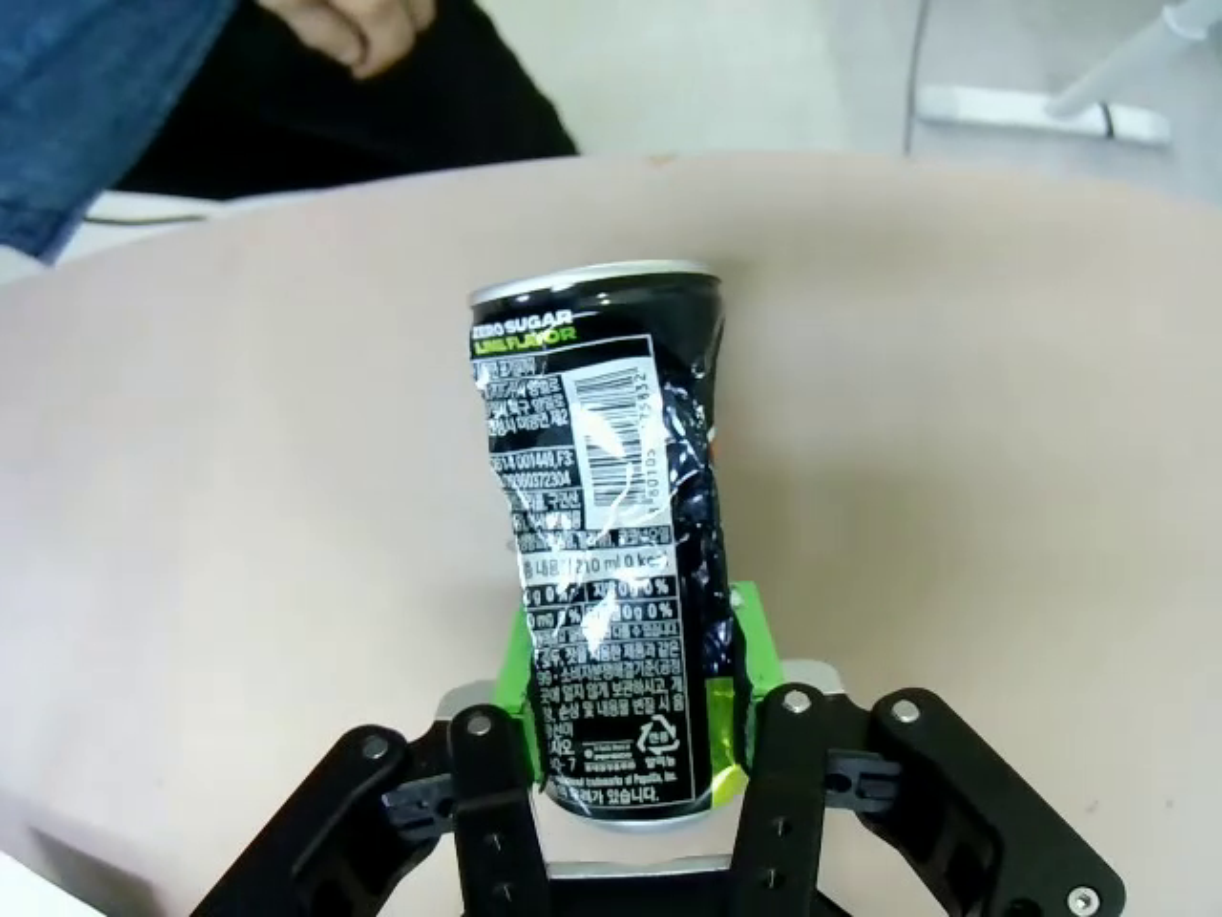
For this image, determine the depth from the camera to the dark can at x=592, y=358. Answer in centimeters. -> 11.8 cm
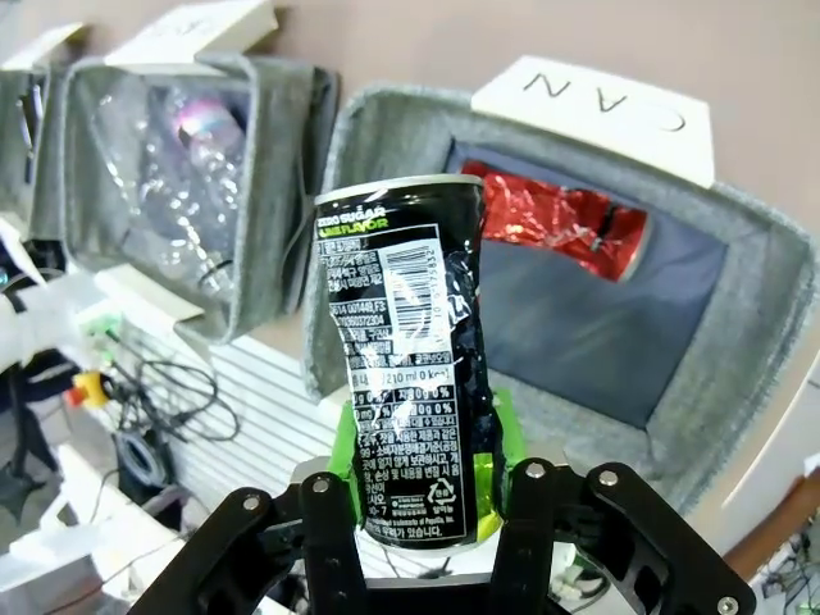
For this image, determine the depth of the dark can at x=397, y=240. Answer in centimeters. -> 11.6 cm
